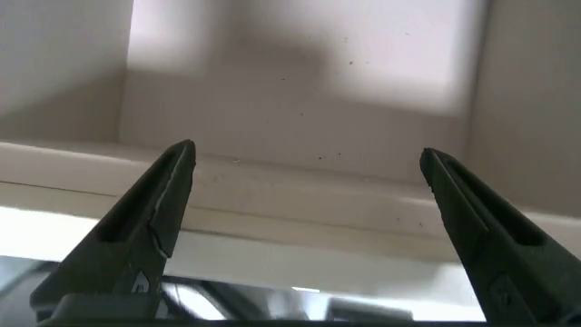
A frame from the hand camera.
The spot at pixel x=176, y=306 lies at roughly 44.9 cm from the camera.
